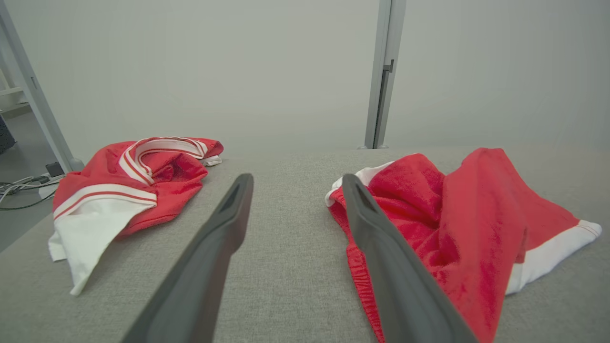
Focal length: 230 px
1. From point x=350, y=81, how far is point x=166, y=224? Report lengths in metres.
0.578 m
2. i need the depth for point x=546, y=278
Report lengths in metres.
0.202 m
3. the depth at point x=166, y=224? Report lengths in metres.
0.277 m
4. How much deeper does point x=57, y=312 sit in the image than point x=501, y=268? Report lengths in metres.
0.025 m
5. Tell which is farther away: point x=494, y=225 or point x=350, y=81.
point x=350, y=81
